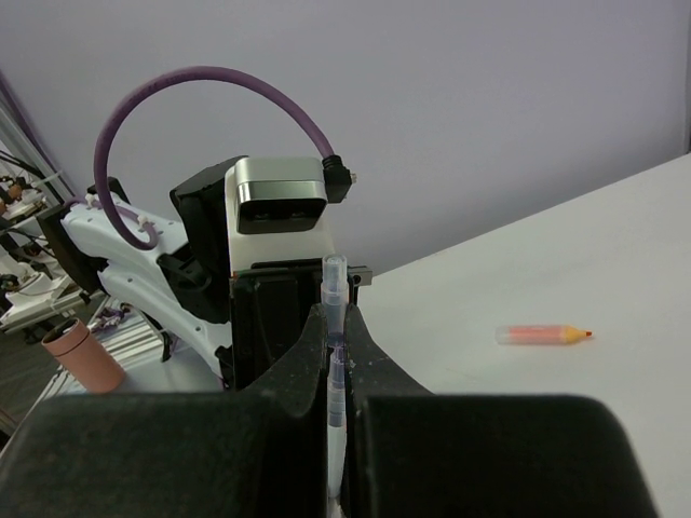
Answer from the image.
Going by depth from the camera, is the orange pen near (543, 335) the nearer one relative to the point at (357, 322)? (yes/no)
No.
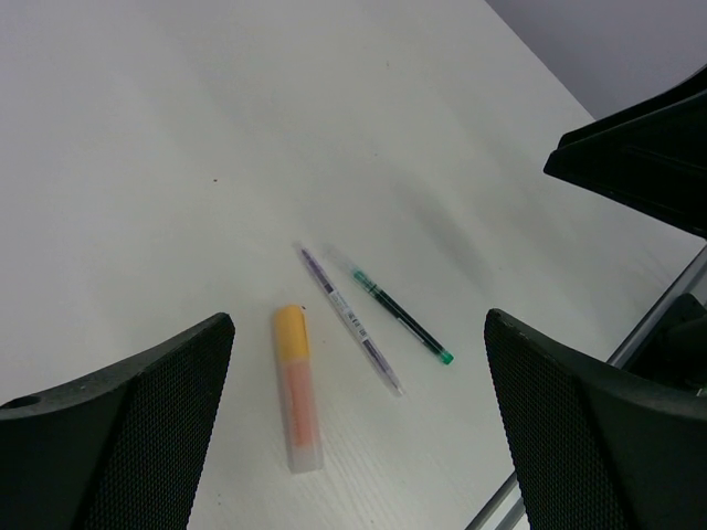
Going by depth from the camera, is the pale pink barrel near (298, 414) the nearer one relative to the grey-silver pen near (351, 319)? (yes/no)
Yes.
